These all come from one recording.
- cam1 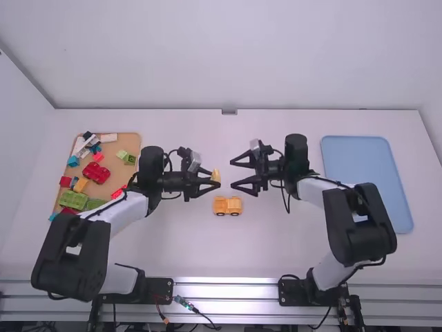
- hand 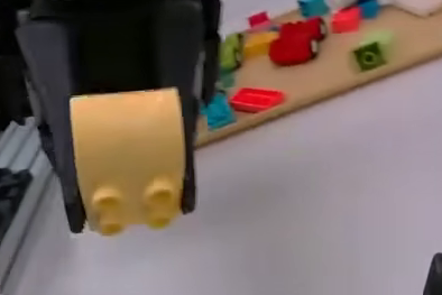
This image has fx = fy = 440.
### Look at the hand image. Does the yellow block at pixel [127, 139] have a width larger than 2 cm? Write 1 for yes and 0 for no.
1

